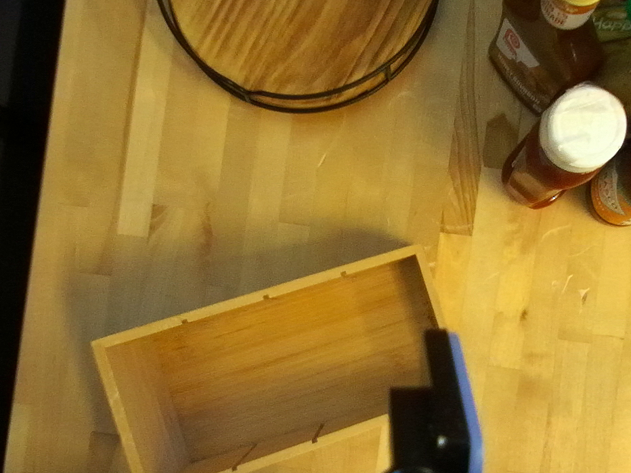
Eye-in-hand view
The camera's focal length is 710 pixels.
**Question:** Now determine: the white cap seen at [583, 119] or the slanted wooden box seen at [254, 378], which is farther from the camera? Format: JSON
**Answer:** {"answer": "slanted wooden box"}

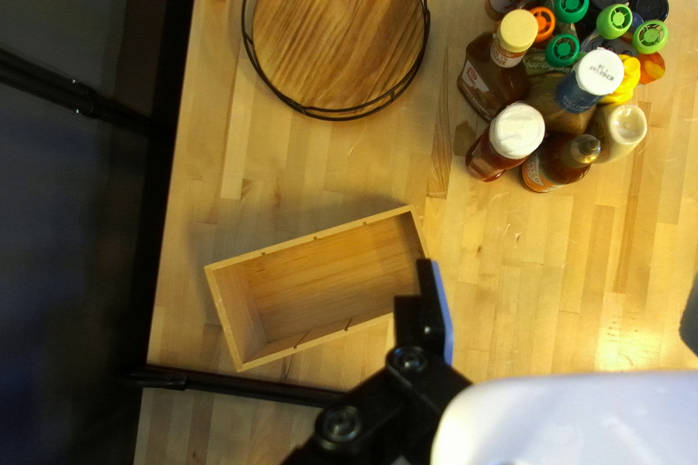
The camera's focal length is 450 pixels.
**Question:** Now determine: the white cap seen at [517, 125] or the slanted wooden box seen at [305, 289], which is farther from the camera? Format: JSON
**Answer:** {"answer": "slanted wooden box"}

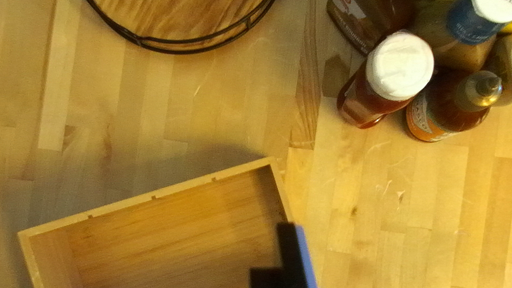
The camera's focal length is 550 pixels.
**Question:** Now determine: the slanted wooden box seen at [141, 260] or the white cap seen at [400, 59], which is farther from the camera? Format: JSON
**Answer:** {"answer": "slanted wooden box"}

